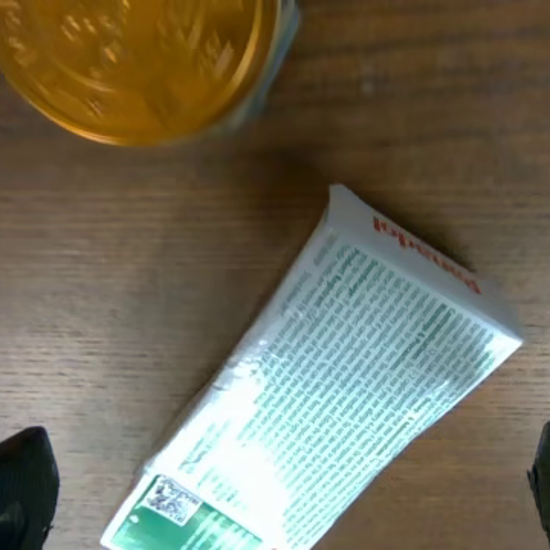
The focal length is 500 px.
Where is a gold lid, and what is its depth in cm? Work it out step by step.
Location: (136, 69)
Edge pixels: (3, 72), (260, 72)
Size in the image = 260 - 3 = 257 px
Real size ≈ 3.6 cm
Distance from the camera = focal length · real size / size in the image = 500 · 3.6 / 257 = 7.0 cm
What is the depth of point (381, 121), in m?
0.117
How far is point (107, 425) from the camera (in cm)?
15.7
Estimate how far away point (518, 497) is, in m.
0.158
